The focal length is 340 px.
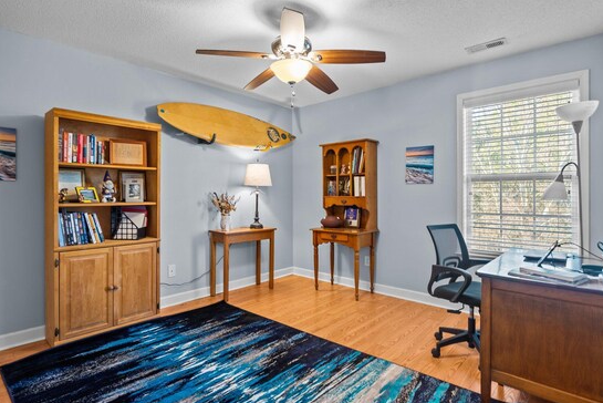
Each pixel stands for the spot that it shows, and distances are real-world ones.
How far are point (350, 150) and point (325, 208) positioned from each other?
818 millimetres

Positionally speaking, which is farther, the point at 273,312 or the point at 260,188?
the point at 260,188

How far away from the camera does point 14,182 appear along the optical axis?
2726 mm

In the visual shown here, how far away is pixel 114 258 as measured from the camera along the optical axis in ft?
9.76

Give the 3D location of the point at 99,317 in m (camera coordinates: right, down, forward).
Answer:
(-1.72, 0.98, 2.90)

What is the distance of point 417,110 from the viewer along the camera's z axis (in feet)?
12.5

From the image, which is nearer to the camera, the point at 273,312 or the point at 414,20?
the point at 414,20

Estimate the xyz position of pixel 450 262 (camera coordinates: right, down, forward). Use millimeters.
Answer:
(1267, 521, 2925)

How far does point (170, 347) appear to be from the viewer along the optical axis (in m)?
2.68

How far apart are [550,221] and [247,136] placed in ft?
10.8

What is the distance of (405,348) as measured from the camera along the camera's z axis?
107 inches

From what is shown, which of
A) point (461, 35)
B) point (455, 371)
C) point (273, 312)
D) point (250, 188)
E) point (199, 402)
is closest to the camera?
point (199, 402)

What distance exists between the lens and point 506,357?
185 centimetres

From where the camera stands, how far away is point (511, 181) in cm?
322

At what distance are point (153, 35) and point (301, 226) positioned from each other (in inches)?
120

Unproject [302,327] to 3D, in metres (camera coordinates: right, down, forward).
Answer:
(0.01, 1.14, 3.11)

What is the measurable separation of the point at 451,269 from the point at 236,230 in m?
2.40

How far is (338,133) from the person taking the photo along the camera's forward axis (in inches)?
181

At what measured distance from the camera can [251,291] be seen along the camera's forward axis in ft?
13.8

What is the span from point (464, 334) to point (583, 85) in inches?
88.0

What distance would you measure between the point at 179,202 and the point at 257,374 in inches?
85.5

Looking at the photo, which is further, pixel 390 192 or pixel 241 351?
pixel 390 192

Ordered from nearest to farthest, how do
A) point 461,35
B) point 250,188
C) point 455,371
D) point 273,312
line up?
point 455,371, point 461,35, point 273,312, point 250,188
